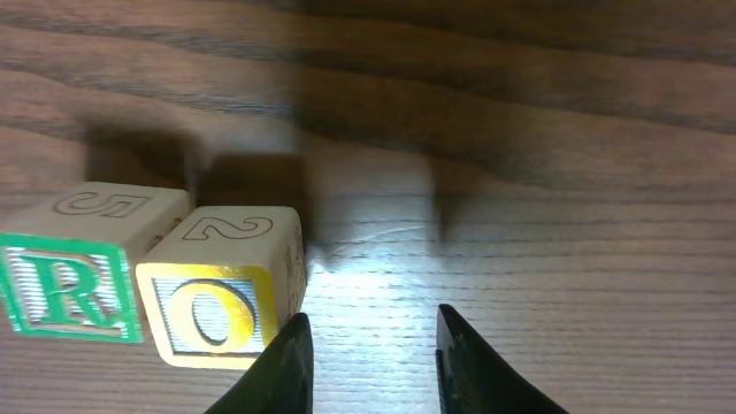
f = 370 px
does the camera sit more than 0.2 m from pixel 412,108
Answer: no
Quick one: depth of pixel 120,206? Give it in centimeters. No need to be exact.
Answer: I'd estimate 9 cm.
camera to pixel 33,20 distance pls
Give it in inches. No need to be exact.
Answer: Estimated at 3 in.
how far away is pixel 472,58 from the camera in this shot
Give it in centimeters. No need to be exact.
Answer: Approximately 9 cm.
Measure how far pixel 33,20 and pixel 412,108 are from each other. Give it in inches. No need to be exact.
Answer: Somewhere around 4 in.
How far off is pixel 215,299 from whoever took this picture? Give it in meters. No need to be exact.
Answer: 0.08 m from the camera.
